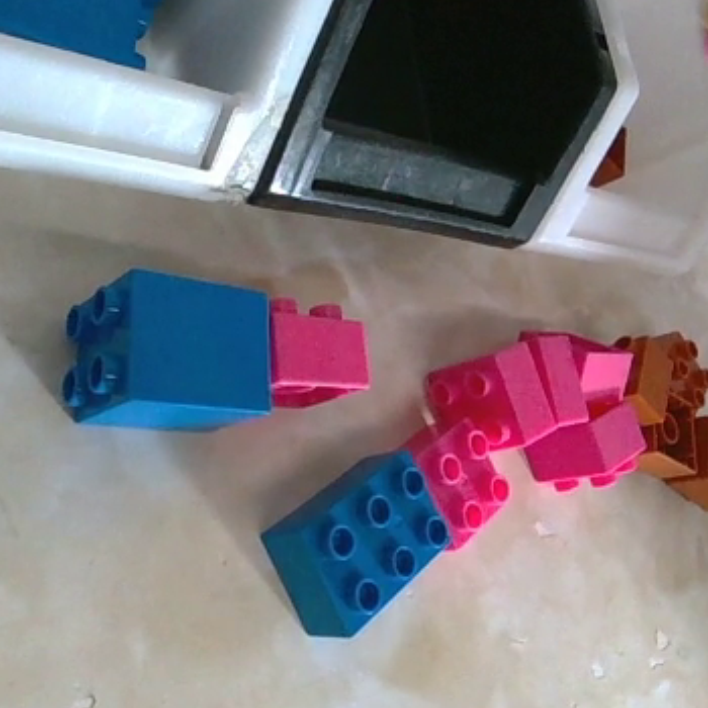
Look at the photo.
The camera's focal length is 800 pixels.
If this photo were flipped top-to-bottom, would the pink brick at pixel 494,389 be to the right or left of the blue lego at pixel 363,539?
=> right
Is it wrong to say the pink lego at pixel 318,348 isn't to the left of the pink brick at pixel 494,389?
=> yes
